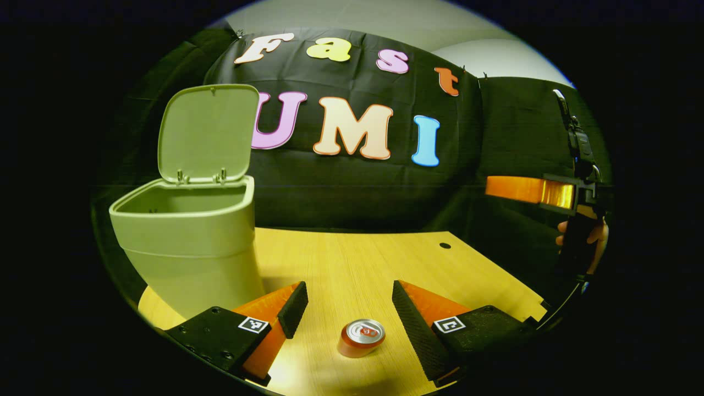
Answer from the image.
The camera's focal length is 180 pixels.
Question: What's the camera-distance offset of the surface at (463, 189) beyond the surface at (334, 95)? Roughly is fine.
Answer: Roughly 169 millimetres.

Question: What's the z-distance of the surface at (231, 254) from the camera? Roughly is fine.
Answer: The camera is 133 millimetres from the surface at (231, 254).

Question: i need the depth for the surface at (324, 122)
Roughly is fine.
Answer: 653 millimetres, roughly.

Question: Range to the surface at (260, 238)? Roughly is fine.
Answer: That's 506 millimetres.

